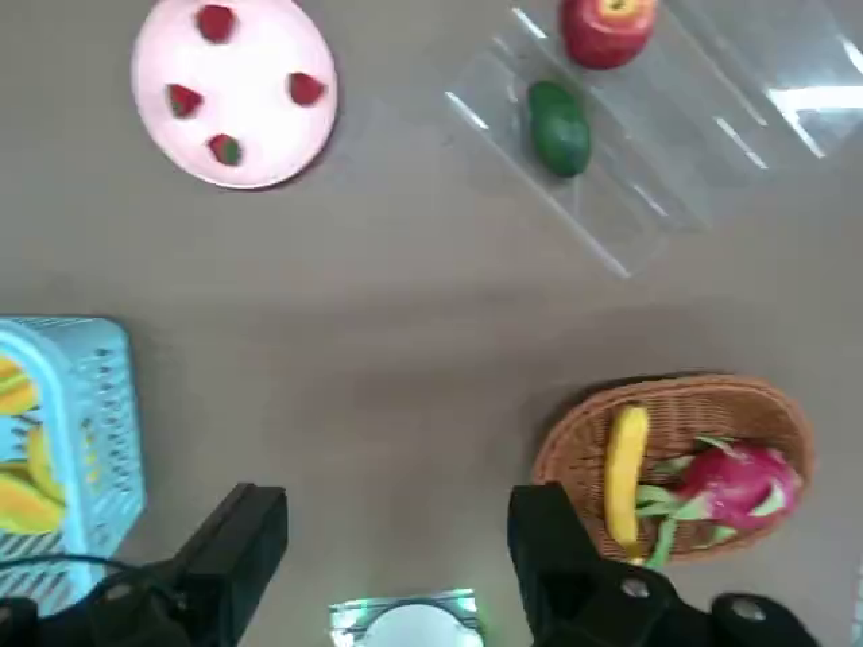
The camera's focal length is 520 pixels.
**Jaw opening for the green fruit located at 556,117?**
Approximately 54 millimeters.

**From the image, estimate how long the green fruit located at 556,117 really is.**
Looks like 95 millimeters.

